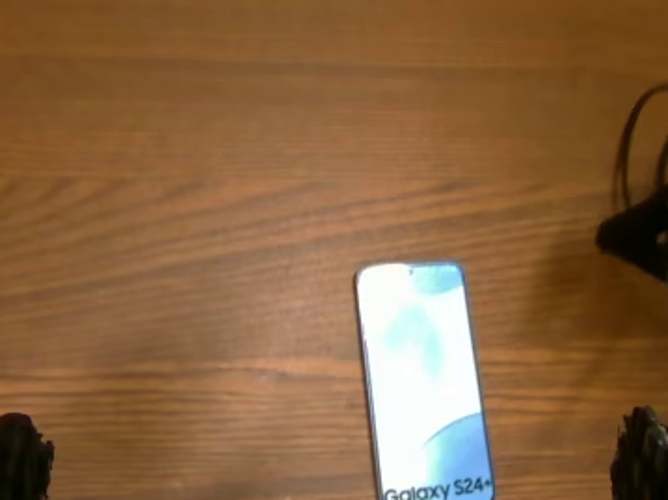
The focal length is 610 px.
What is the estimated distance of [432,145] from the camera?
44.2 cm

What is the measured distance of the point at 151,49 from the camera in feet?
1.372

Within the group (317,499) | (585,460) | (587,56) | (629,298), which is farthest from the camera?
(587,56)

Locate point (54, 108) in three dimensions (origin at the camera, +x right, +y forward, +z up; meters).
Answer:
(-0.184, 0.396, 0.093)

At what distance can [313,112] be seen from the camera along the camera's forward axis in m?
0.430

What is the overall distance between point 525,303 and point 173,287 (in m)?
0.241

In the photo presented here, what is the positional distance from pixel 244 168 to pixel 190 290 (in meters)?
0.091

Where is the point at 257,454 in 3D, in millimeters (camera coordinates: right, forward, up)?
(-46, 371, -125)

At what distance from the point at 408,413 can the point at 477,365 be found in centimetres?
6.0

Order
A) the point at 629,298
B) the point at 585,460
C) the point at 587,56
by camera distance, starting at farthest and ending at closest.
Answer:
the point at 587,56
the point at 629,298
the point at 585,460

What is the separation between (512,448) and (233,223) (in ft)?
0.779

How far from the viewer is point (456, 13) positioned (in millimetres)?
472

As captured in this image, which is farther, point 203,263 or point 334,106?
point 334,106

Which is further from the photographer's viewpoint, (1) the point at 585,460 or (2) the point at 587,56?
(2) the point at 587,56

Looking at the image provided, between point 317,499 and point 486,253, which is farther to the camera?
point 486,253

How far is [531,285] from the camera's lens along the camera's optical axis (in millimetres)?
431

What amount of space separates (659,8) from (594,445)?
0.373 metres

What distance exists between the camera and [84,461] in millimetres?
353

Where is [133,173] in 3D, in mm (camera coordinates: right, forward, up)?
(-131, 396, 50)

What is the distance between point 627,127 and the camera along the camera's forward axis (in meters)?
0.479

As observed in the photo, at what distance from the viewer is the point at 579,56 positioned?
486mm

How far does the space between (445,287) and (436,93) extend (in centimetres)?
14.9

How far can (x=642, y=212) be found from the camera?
0.350 metres
